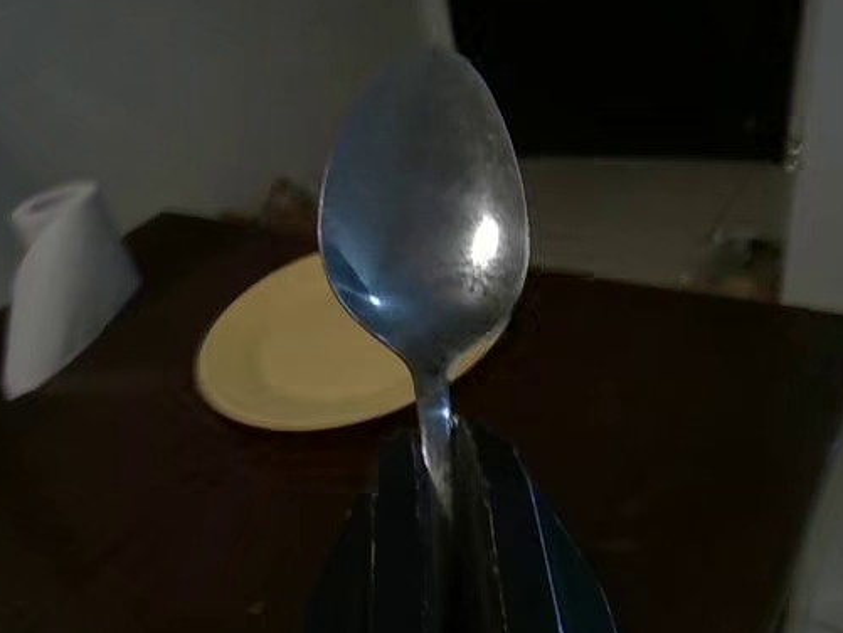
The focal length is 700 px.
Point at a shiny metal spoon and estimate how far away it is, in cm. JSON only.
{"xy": [421, 206], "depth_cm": 11.9}
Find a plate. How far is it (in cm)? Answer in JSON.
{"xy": [286, 362], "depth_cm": 47.5}
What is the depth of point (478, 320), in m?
0.117
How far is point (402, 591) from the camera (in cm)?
7.3
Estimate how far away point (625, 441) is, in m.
0.342
